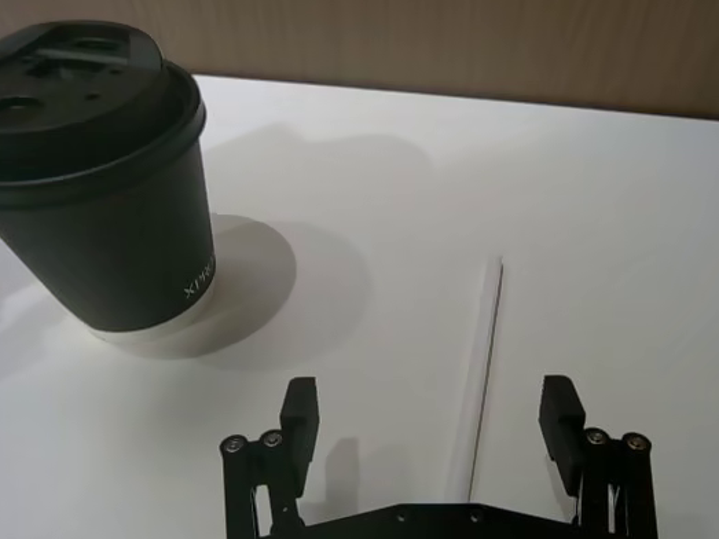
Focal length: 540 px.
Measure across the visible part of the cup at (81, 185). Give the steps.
Real size ≈ 11.7 cm
Edge pixels: (72, 20), (90, 325)
Size in pixels = √((90 − 72)² + (325 − 20)²) = 306 px
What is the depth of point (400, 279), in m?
0.266
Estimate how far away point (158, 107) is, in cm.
18.0
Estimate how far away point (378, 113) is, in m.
0.381
